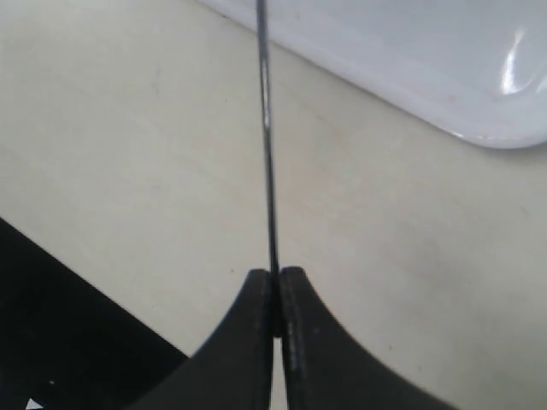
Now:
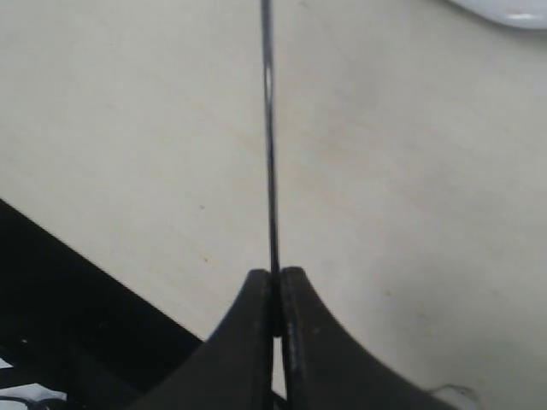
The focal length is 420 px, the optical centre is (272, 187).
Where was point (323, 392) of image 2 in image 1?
on the gripper
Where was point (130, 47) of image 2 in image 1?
[174, 140]
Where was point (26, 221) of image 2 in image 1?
[72, 278]
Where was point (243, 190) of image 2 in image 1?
[264, 257]
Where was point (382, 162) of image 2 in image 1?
[379, 238]
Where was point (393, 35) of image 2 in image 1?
[385, 140]
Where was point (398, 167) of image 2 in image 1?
[392, 242]
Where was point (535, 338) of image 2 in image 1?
[510, 388]
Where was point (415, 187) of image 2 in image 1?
[407, 259]
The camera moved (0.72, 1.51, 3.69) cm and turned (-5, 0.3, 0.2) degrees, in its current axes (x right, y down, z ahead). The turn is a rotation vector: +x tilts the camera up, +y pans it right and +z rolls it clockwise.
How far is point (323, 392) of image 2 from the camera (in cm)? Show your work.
Same point in image 1: it moves with the camera, so can't triangulate
Depth: about 6.2 cm
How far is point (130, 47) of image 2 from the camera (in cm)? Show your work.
Same point in image 1: (174, 140)
Lens distortion: small
Without the rotation = (174, 140) rotated by (5, -0.3, -0.2) degrees = (170, 103)
Parallax in y = 103 - 47 = 56 px
Pixels from centre = 103 - 187 = -84 px
Depth = (focal length * move down - pixels from centre * move ahead) / parallax = (420 * 1.51 - (-84) * 3.69) / 56 = (634.2 - (-309.96)) / 56 = 944.16 / 56 = 16.9 cm
